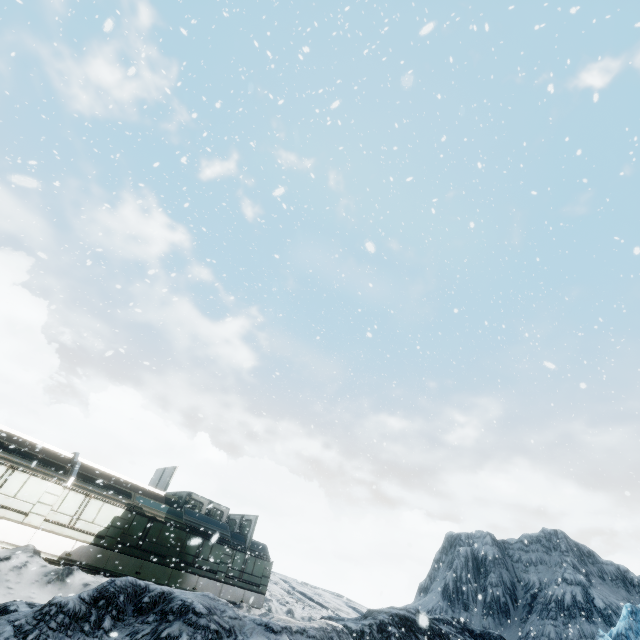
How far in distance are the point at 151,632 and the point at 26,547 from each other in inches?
521

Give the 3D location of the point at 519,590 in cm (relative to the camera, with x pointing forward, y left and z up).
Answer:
(2650, -1652, -2240)

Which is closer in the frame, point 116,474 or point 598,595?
point 116,474

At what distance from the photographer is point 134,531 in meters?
17.2

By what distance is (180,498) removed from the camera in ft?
72.1

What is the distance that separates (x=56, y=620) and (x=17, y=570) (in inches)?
431

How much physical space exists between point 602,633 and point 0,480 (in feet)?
78.3

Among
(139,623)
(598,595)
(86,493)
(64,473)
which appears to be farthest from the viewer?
(598,595)

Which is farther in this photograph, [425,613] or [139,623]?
[425,613]

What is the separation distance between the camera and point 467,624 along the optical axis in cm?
2016

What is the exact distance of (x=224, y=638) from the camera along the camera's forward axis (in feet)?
15.7

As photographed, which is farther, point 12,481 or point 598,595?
point 598,595

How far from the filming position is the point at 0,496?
46.1 feet

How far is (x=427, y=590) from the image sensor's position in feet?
105

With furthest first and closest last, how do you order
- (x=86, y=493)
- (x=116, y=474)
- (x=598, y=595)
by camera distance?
1. (x=598, y=595)
2. (x=116, y=474)
3. (x=86, y=493)

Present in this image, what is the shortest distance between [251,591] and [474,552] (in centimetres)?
2179

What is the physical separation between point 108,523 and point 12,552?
4.74 meters

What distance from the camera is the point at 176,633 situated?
4.52 metres

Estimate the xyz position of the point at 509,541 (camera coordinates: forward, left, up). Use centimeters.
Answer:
(3145, -1863, -2177)

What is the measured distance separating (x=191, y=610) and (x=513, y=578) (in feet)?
113

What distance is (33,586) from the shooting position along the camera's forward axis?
35.7ft

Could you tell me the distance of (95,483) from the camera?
20.8 meters

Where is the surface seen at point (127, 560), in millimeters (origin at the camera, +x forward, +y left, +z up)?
(16562, 9963, -12448)
